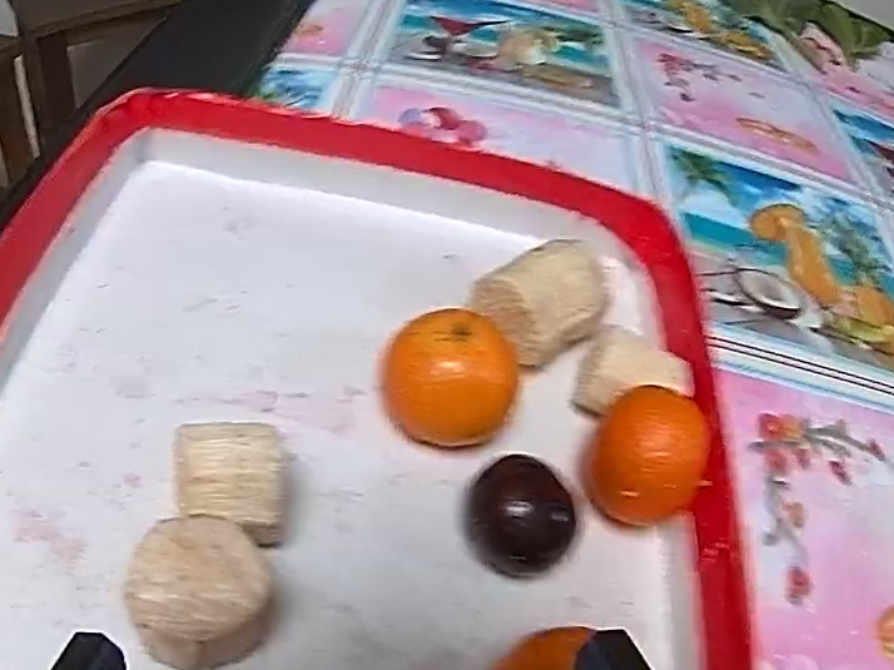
1. Relative to the dark plum, tell me if the pink patterned cloth located at (x=827, y=222) is right or left in the image.
Right
2. Destination is the pink patterned cloth located at (x=827, y=222). Moving the dark plum there: closer to the camera or farther from the camera?
Farther
3. Is the width of the dark plum under 1.2 centimeters?
Nope
4. Picture-wise, is the pink patterned cloth located at (x=827, y=222) up or down from the dark plum?
Up
